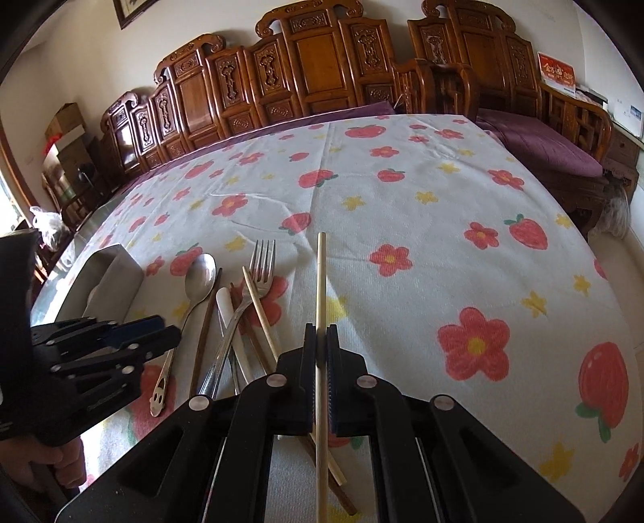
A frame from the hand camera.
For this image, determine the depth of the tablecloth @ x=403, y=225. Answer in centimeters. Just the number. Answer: 22.7
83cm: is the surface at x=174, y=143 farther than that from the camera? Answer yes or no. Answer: yes
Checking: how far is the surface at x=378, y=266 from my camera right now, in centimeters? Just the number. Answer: 20.1
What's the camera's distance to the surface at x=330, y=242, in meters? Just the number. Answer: 0.233
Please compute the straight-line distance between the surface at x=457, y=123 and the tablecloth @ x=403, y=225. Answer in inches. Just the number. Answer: 15.1
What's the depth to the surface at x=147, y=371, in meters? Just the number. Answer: 0.178
